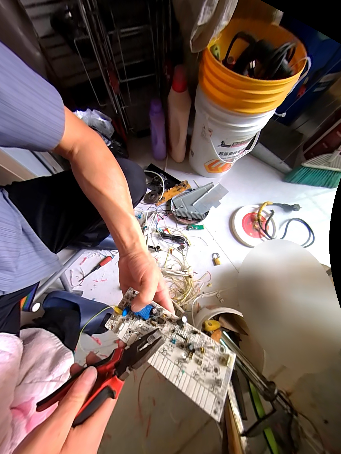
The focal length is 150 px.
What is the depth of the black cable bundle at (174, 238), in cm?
72.1
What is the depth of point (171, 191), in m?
0.768
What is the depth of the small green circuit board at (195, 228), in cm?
75.0
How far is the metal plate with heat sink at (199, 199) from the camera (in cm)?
77.1
